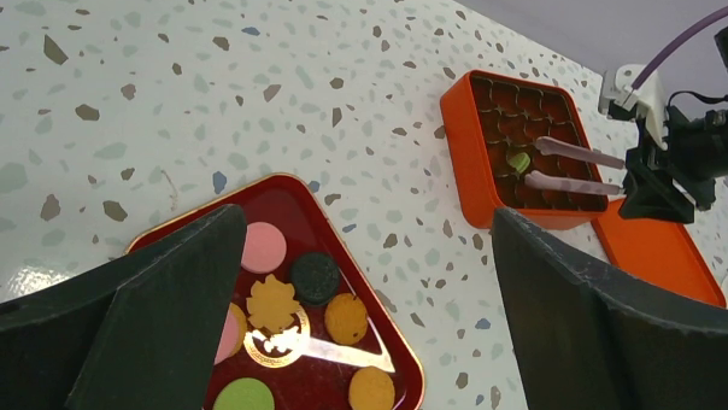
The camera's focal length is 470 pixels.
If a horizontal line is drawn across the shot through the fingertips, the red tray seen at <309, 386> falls below it.
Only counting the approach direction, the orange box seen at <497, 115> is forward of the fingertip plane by 32.3 centimetres.
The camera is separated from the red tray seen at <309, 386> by 37.7 centimetres.
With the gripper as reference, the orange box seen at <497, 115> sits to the right.
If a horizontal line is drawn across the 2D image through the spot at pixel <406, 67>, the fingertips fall below it.
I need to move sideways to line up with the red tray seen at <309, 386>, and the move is 6.0 centimetres to the left.
